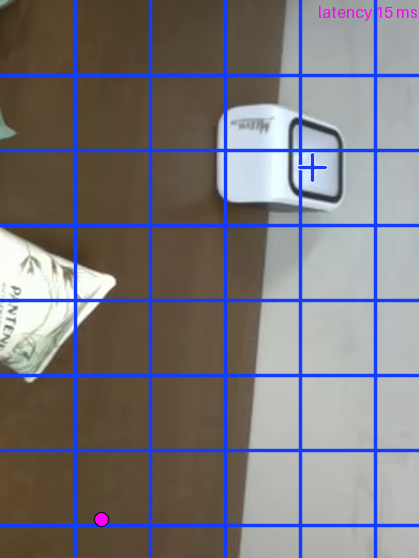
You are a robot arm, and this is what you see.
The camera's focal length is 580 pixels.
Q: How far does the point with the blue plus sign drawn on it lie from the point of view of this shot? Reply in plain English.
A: 56.3 cm.
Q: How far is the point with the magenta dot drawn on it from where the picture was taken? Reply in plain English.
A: It's about 39.8 cm away.
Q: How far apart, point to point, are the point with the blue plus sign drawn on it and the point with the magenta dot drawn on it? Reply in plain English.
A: About 36.4 cm.
